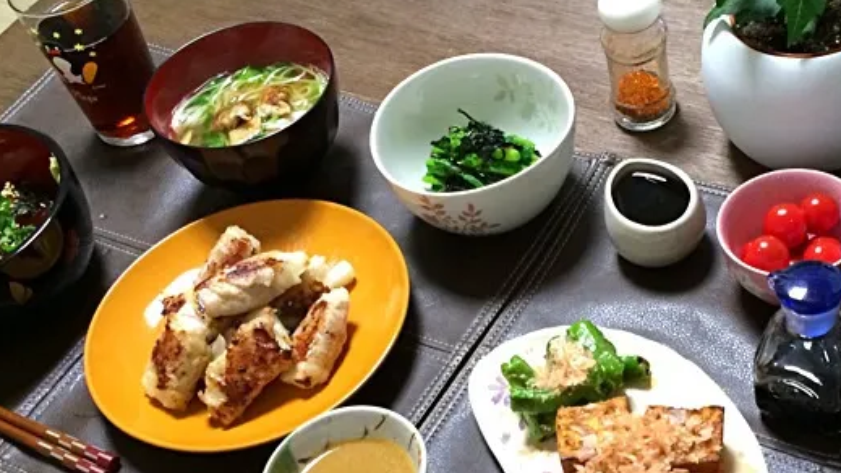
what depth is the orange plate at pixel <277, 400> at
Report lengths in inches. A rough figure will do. 35
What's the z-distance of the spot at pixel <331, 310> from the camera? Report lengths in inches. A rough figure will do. 35
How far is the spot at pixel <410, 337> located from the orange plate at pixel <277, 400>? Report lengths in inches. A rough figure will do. 3
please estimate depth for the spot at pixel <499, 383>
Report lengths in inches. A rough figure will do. 34
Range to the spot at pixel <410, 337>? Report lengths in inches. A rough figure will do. 36
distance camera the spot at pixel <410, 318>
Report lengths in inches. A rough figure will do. 36
